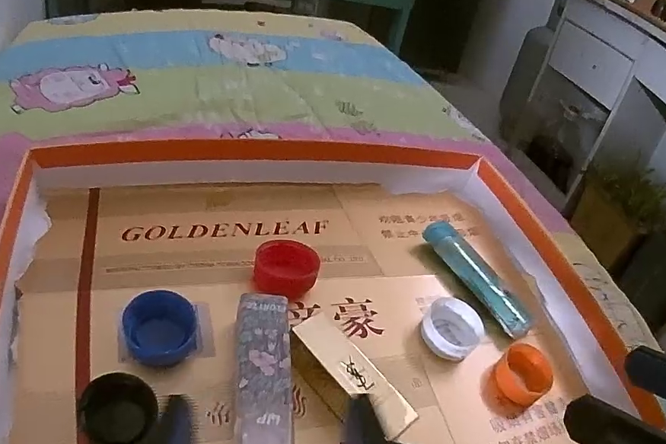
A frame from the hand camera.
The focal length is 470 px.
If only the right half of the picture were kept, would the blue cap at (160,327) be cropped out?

yes

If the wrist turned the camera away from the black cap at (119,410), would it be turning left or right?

right

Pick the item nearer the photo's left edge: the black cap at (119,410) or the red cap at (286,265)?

the black cap

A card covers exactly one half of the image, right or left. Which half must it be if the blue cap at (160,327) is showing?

right

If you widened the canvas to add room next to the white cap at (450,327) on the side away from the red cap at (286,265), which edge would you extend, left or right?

right

